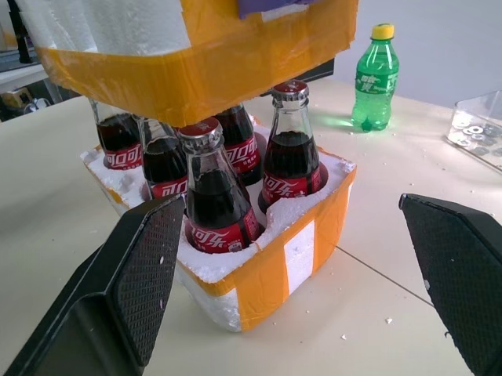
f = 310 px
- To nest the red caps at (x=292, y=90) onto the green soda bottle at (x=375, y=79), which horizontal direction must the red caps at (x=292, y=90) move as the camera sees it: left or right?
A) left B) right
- B) right
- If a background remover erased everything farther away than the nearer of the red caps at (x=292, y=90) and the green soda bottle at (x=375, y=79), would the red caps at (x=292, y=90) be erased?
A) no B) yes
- A) no
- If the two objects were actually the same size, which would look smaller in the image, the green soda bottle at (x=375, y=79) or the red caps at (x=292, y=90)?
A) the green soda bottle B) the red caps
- A) the green soda bottle
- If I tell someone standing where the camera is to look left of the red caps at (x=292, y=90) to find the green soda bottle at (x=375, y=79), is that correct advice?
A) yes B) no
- B) no
